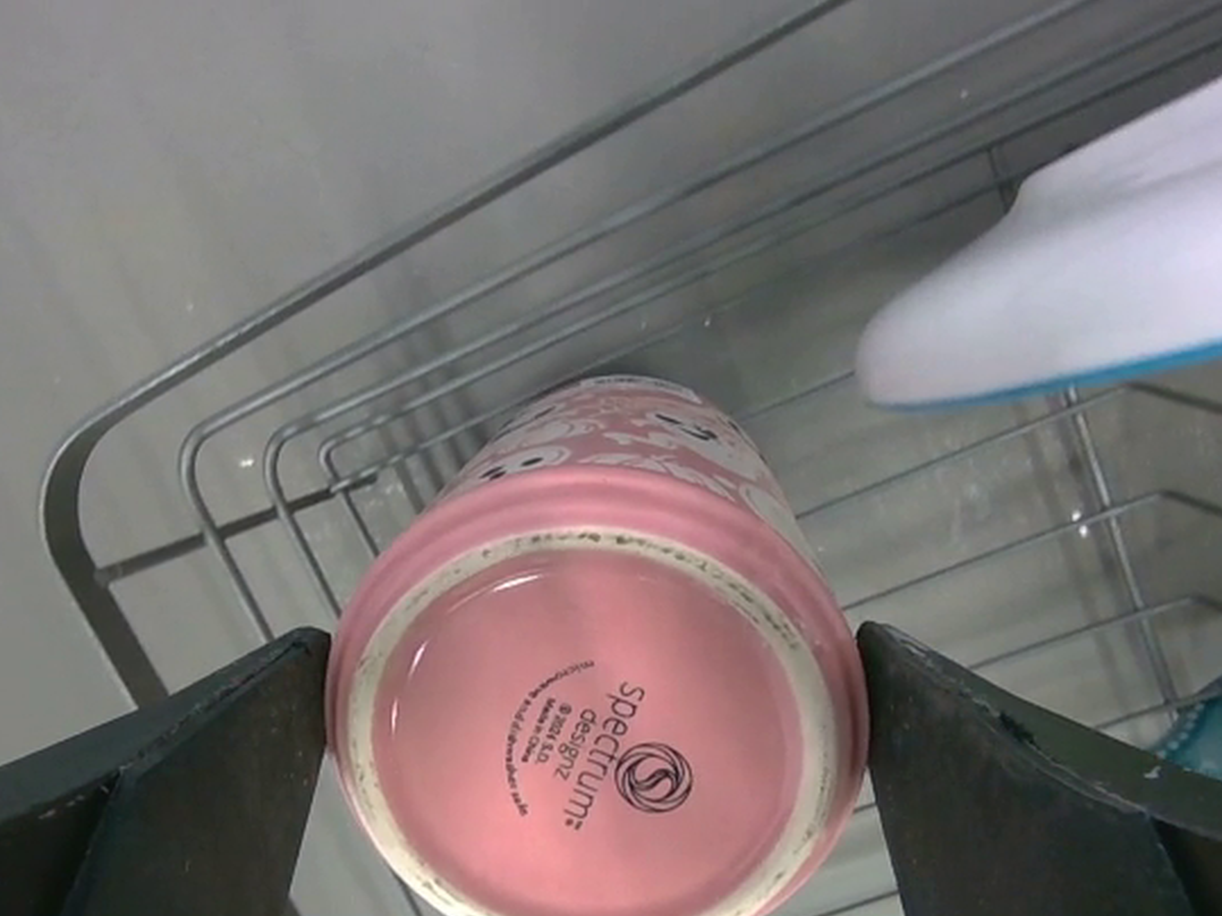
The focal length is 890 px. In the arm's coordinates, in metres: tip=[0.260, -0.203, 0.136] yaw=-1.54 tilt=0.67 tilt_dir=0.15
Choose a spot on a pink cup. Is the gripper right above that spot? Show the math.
Pink cup: pixel (597, 692)
Spot straight below the gripper: (590, 648)
Offset right in the picture ~ 0.003 m
Offset up in the picture ~ 0.001 m
Picture right, in the arm's axes = (cos(yaw), sin(yaw)) = (cos(-1.54), sin(-1.54)) = (0.031, -1.000)
Picture up, in the arm's axes = (-sin(yaw), cos(yaw)) = (1.000, 0.031)
Move = offset right * picture right + offset up * picture up = 0.003 * (0.031, -1.000) + 0.001 * (1.000, 0.031) = (0.001, -0.003) m
Target = tip + move = (0.260, -0.203) + (0.001, -0.003) = (0.261, -0.206) m
Length of the move = sqrt(0.001**2 + (-0.003)**2) = 0.003 m
Lined up (within 0.02 m)? 0.003 < 0.02, so yes
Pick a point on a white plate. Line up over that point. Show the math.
White plate: pixel (1146, 250)
Spot straight below the gripper: (590, 648)
Offset right in the picture ~ 0.058 m
Offset up in the picture ~ 0.058 m
Picture right, in the arm's axes = (cos(yaw), sin(yaw)) = (cos(-1.54), sin(-1.54)) = (0.031, -1.000)
Picture up, in the arm's axes = (-sin(yaw), cos(yaw)) = (1.000, 0.031)
Move = offset right * picture right + offset up * picture up = 0.058 * (0.031, -1.000) + 0.058 * (1.000, 0.031) = (0.060, -0.056) m
Target = tip + move = (0.260, -0.203) + (0.060, -0.056) = (0.320, -0.259) m
Length of the move = sqrt(0.060**2 + (-0.056)**2) = 0.082 m
Lined up before the move (within 0.02 m)? 0.082 >= 0.02, so no
